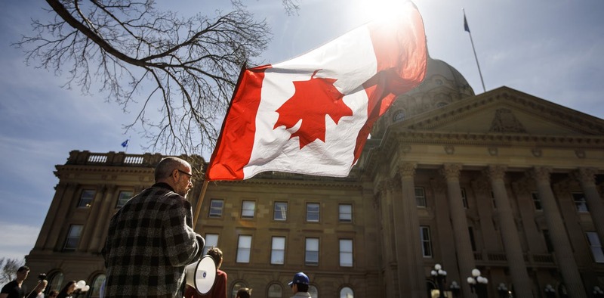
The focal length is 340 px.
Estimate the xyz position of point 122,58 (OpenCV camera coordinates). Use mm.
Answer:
(-3469, -1746, 6652)

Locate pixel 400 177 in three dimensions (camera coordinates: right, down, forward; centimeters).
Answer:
(685, 197, 2389)

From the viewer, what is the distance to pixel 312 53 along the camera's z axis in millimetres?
5766

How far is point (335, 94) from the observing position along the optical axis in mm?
5703

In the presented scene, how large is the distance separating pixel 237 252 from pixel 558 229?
23217 mm

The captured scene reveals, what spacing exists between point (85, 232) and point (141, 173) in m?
6.58

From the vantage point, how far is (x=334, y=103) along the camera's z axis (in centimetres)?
569

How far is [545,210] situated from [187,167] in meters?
25.5

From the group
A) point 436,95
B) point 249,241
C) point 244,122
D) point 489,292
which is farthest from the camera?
point 436,95

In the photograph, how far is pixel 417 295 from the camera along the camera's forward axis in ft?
63.9

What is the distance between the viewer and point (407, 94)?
1594 inches

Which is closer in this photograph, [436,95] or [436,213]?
[436,213]

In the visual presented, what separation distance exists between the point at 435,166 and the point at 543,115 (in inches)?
367

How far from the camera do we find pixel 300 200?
31.6 metres

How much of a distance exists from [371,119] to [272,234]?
25.8 m

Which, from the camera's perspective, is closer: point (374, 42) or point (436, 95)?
point (374, 42)

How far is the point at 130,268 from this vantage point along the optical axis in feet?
8.66

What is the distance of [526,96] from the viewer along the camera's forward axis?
978 inches

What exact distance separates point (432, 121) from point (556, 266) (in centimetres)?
1310

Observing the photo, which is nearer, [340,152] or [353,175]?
[340,152]

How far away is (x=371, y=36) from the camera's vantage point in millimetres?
6039

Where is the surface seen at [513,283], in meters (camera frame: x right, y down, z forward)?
(12.24, 7.75, 19.88)

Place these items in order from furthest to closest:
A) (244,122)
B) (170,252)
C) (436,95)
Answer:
1. (436,95)
2. (244,122)
3. (170,252)
